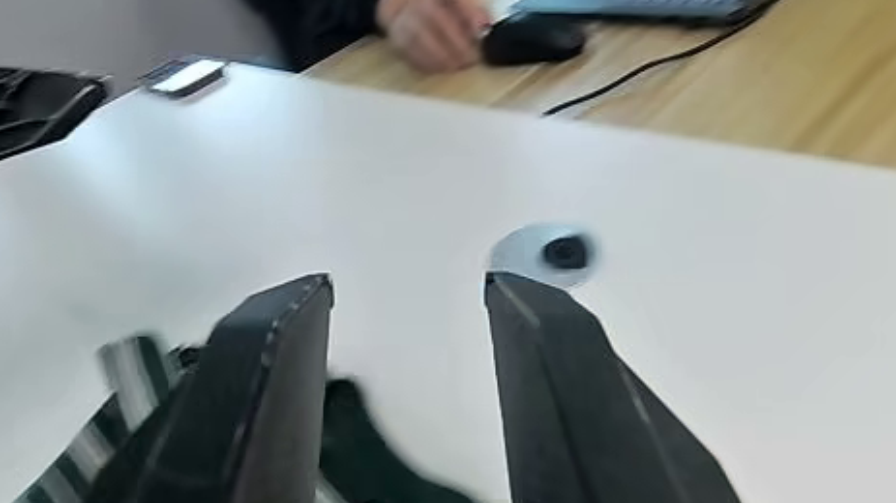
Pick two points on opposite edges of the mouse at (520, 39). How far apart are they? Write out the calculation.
Actual size: about 9.9 cm
Edge pixels: (482, 39), (585, 39)
Size in the image = 585 - 482 = 103 px
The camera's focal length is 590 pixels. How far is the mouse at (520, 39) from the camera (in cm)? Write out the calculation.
Depth = focal length * actual size / size in the image = 590 * 9.9 / 103 = 56.7 cm
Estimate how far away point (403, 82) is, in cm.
64.3
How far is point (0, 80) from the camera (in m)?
0.22
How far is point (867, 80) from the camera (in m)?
0.39
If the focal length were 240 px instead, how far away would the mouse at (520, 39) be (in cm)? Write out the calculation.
Depth = focal length * actual size / size in the image = 240 * 9.9 / 103 = 23.1 cm
